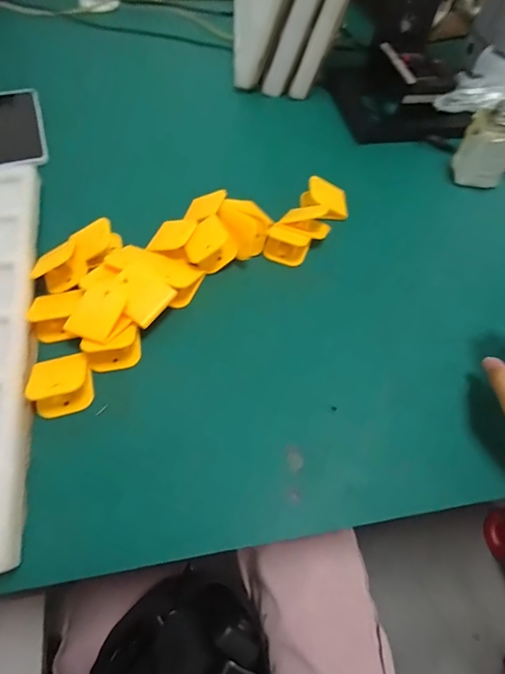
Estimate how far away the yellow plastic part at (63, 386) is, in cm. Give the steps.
Edges: (24, 395), (92, 379)
Actual size ≈ 6.2 cm
Size in the image = √((92 − 24)² + (395 − 379)²) = 70 px
Focal length ≈ 380 px
Depth = focal length × actual size ÷ size in the image = 380 × 6.2 ÷ 70 = 33.7 cm
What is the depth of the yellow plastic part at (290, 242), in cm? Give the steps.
Edges: (266, 237), (308, 252)
Actual size ≈ 5.0 cm
Size in the image = √((308 − 266)² + (252 − 237)²) = 45 px
Depth = focal length × actual size ÷ size in the image = 380 × 5.0 ÷ 45 = 42.2 cm
